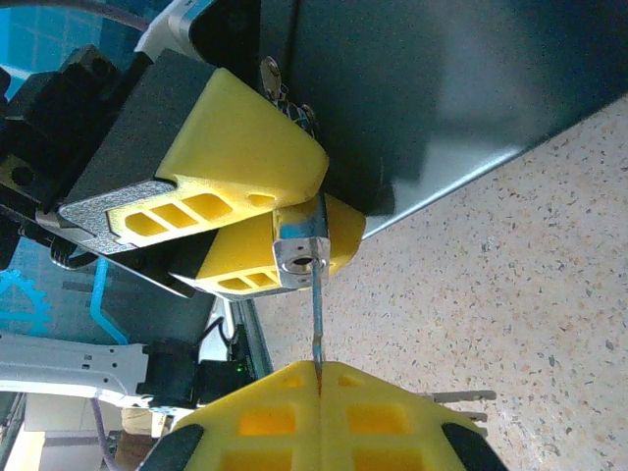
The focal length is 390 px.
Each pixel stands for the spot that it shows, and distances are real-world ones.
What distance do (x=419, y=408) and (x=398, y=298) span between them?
228mm

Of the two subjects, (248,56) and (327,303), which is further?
(327,303)

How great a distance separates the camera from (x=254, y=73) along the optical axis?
173 mm

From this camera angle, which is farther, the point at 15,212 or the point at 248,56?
the point at 248,56

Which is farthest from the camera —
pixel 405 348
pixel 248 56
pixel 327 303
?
pixel 327 303

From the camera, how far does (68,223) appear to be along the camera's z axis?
111mm

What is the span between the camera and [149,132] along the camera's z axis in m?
0.099

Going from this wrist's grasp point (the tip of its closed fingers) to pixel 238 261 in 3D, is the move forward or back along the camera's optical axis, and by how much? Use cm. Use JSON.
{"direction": "forward", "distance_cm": 4.1}

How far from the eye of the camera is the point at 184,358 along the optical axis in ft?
1.655

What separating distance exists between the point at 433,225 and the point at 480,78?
0.718 ft

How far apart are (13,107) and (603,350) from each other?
23.7cm

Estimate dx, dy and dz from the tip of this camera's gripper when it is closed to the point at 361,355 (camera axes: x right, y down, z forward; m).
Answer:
(0.037, 0.062, 0.226)

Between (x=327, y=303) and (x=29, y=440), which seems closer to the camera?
(x=327, y=303)

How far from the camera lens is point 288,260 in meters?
0.109

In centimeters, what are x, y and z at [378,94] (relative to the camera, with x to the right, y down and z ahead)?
(1.4, -3.1, 8.3)

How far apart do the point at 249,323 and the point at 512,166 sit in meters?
0.485

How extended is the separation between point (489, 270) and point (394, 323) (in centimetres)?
9.1

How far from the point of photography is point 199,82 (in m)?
0.099

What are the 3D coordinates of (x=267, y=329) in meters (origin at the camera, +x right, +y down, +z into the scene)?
(-0.066, 0.123, 0.528)

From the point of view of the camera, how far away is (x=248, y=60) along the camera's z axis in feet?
0.548

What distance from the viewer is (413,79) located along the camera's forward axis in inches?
2.90

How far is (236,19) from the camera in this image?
0.153m

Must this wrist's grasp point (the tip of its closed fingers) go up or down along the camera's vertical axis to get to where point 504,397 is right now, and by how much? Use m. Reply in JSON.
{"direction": "down", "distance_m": 0.048}

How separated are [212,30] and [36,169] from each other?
82 millimetres

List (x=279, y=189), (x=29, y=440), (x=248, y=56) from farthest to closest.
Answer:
(x=29, y=440) > (x=248, y=56) > (x=279, y=189)

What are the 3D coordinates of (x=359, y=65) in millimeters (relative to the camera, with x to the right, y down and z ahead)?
(10, -38, 83)

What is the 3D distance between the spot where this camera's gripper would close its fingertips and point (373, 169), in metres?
0.055
